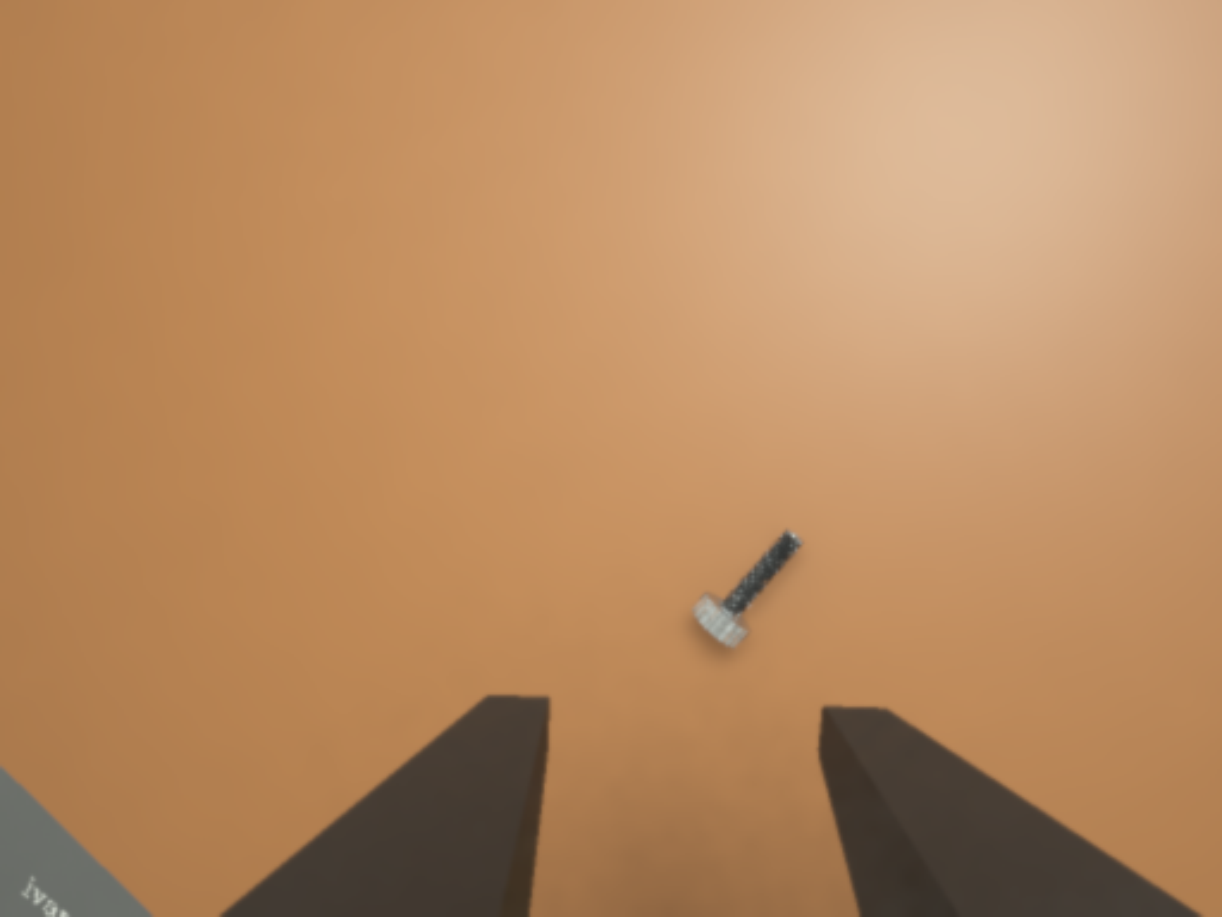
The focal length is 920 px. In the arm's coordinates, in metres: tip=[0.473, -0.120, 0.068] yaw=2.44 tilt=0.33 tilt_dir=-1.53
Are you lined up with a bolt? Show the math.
Bolt: pixel (743, 593)
Going straight down, the gripper lands at: (755, 598)
Offset right in the image ≈ -0.002 m
Offset up in the image ≈ 0.002 m
Image right, in the arm's axes = (cos(yaw), sin(yaw)) = (cos(2.44), sin(2.44)) = (-0.764, 0.645)
Image up, in the arm's axes = (-sin(yaw), cos(yaw)) = (-0.645, -0.764)
Move = offset right * image right + offset up * image up = -0.002 * (-0.764, 0.645) + 0.002 * (-0.645, -0.764) = (0.000, -0.003) m
Goal = tip + move = (0.473, -0.120) + (0.000, -0.003) = (0.473, -0.123) m
Length of the move = sqrt(0.000^2 + (-0.003)^2) = 0.003 m
Lined up (within 0.02 m)? 0.003 < 0.02, so yes
